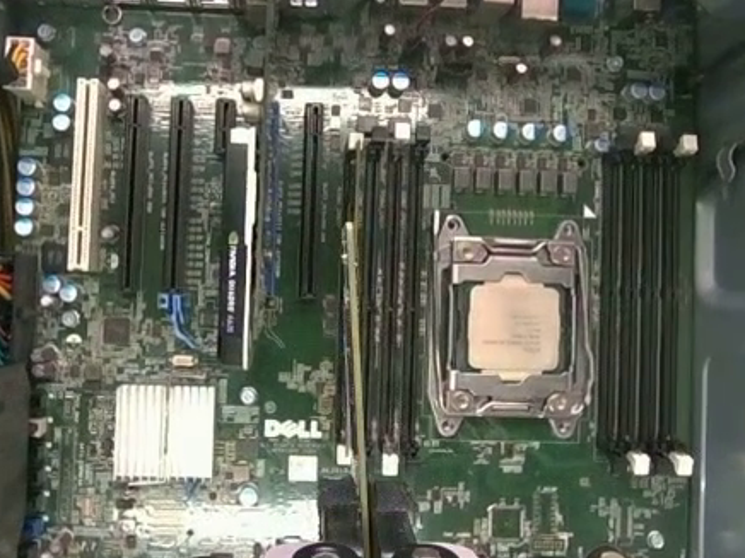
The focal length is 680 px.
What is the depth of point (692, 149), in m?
0.310
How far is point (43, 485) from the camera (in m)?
0.307
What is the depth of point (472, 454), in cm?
31.8
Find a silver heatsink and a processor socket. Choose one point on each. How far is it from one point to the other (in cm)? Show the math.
Silver heatsink: at (164, 430), depth ≈ 30.2 cm
Processor socket: at (511, 330), depth ≈ 31.4 cm
Gap in the image plane ≈ 16.4 cm
Depth gap = 31.4 − 30.2 = 1.2 cm
Total distance = √(gap in the image plane² + depth gap²) = √(16.4² + 1.2²) = 16.4 cm
